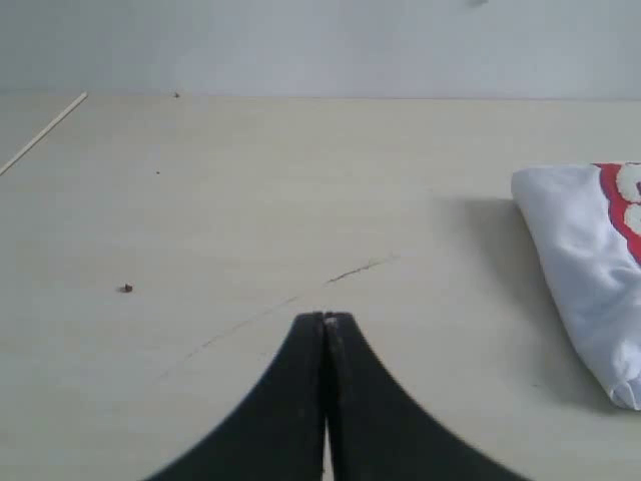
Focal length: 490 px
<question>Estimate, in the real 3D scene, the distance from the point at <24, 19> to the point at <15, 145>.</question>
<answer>roughly 18cm</answer>
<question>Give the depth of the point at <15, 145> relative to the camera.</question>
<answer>roughly 57cm</answer>
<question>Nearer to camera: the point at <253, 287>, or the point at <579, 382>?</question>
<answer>the point at <579, 382></answer>
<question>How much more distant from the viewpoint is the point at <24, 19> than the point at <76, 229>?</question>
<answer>roughly 19cm</answer>
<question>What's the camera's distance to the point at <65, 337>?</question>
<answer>roughly 34cm</answer>
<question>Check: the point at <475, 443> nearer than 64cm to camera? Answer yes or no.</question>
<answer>yes</answer>
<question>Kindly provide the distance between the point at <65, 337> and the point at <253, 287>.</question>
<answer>roughly 13cm</answer>
